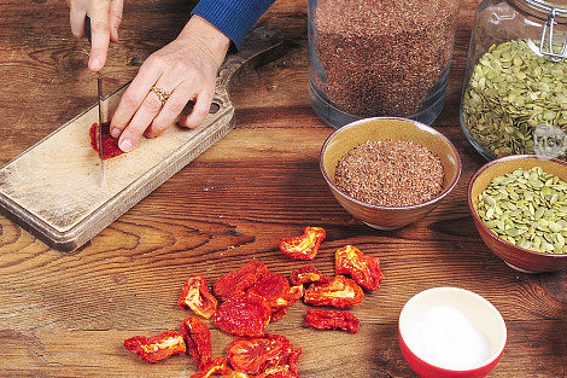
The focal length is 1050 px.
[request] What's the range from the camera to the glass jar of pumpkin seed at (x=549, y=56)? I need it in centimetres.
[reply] It's about 97.2 cm away.
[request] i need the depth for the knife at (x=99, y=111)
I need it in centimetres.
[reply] The camera is 102.6 cm from the knife at (x=99, y=111).
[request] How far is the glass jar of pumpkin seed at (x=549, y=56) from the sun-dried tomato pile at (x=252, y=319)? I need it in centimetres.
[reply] Approximately 36.4 cm.
